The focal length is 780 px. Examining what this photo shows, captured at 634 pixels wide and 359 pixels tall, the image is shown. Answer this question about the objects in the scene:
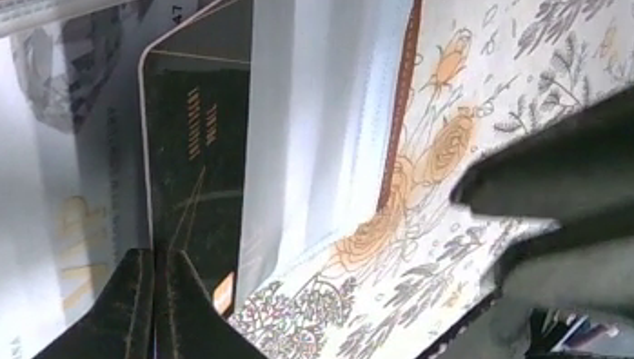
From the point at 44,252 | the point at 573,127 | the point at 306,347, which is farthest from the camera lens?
the point at 306,347

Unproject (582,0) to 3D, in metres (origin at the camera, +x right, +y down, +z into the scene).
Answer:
(0.100, -0.070, 0.324)

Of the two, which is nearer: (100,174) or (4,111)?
(4,111)

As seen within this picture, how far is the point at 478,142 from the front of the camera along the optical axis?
30.8cm

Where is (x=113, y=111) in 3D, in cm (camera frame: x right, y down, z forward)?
(-3.9, -1.3, 14.5)

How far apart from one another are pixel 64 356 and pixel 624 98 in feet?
0.42

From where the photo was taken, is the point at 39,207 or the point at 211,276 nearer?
the point at 39,207

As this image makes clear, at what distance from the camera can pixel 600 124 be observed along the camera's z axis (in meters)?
0.17

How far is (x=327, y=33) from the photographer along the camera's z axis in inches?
7.34

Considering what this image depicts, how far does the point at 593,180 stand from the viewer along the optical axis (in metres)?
0.17

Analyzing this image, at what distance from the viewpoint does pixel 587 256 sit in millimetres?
151

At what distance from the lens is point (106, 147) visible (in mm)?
147

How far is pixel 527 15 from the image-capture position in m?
0.29

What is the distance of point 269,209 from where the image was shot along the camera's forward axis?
0.19 meters

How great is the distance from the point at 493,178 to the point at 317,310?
0.11 meters

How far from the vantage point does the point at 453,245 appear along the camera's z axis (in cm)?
33.5

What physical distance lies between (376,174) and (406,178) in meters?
0.04

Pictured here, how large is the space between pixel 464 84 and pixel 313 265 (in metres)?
0.08

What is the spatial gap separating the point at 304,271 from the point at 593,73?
0.621ft

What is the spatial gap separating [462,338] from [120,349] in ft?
1.05

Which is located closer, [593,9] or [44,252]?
[44,252]

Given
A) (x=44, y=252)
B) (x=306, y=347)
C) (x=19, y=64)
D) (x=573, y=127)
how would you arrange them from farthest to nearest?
(x=306, y=347) > (x=573, y=127) > (x=44, y=252) > (x=19, y=64)

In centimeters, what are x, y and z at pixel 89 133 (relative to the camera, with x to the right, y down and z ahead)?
(-4.3, -0.9, 14.3)
